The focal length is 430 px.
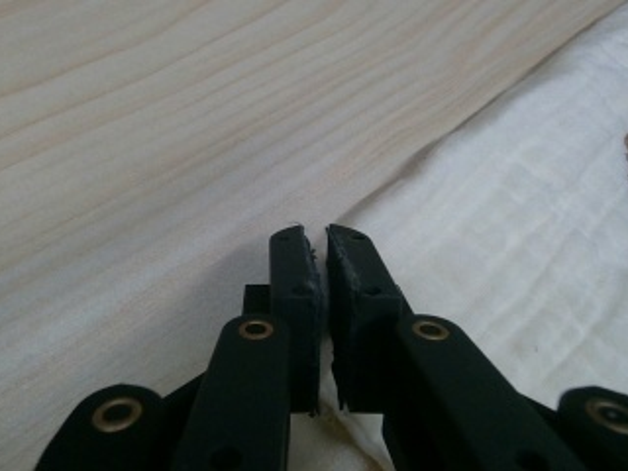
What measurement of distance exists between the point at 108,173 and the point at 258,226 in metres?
0.046

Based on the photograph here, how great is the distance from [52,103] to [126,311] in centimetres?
7.2

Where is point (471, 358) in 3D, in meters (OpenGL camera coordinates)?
(0.024, -0.019, -0.066)

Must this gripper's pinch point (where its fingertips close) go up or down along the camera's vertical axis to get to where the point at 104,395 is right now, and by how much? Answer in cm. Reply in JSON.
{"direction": "down", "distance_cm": 1.7}

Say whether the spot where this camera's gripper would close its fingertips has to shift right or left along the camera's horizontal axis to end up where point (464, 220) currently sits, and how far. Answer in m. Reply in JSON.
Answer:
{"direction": "right", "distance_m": 0.044}

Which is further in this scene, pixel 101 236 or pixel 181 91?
pixel 181 91

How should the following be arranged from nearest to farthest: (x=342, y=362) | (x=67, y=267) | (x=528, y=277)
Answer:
(x=342, y=362)
(x=67, y=267)
(x=528, y=277)

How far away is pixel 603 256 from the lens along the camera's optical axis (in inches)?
5.38

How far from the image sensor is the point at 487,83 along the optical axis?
160mm

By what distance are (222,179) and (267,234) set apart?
22mm

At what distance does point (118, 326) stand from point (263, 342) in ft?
0.174

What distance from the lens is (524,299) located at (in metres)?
0.125

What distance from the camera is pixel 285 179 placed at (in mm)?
128

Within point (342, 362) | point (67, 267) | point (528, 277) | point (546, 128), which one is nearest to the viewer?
point (342, 362)

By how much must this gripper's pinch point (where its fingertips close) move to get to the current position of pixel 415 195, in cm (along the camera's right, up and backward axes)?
(3.0, 1.9, -2.1)

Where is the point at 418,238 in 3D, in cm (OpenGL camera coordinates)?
(3.0, -0.1, -12.8)

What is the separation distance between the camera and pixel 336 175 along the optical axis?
132 mm

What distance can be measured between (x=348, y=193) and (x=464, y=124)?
0.170 ft

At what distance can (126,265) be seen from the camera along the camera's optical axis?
108mm

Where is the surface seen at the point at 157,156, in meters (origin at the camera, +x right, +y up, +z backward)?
(-0.047, 0.024, -0.123)

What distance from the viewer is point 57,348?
0.318ft

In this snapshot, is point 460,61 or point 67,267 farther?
point 460,61

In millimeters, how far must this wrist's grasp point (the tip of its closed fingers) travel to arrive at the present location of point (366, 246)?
25

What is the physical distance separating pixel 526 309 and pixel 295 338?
7.9 cm

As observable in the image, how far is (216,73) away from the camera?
14.0 cm

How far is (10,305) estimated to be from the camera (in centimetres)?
9.9

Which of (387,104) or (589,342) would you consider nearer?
(589,342)
